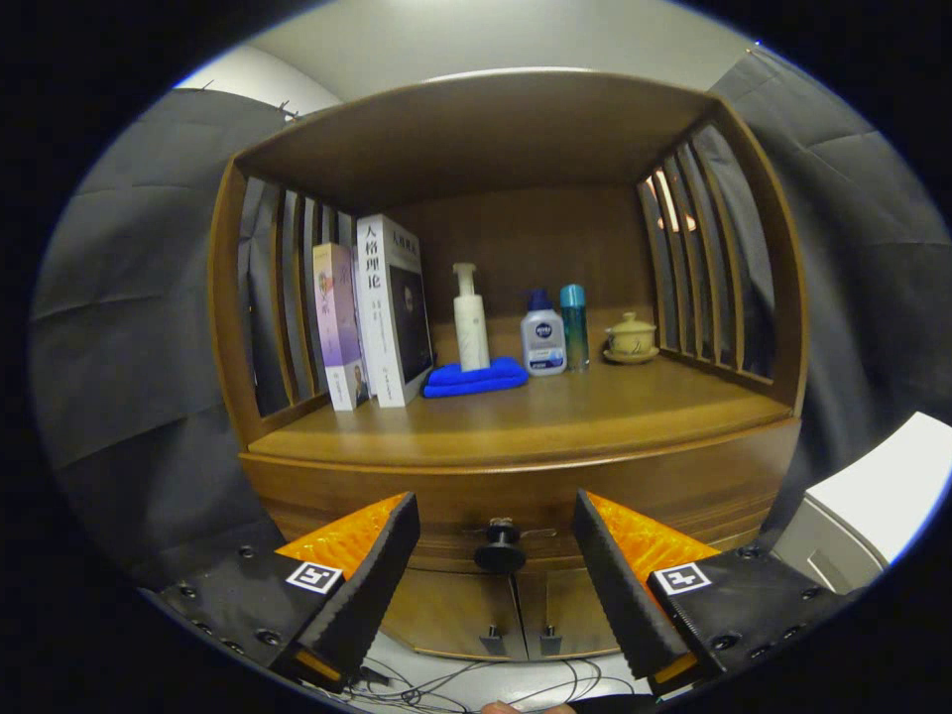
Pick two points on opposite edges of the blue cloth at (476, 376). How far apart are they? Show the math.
Physical size ≈ 12.9 cm
Endpoints: (427, 384), (525, 370)
Size in the image = √((525 − 427)² + (384 − 370)²) = 99 px
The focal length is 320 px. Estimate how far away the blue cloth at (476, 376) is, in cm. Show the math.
Distance from the camera = focal length × physical size ÷ size in the image = 320 × 12.9 ÷ 99 = 41.7 cm
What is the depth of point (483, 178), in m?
0.446
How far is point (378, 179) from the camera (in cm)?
38.2
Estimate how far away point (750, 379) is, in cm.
27.8
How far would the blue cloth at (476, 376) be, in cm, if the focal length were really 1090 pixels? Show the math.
Distance from the camera = focal length × physical size ÷ size in the image = 1090 × 12.9 ÷ 99 = 142.0 cm
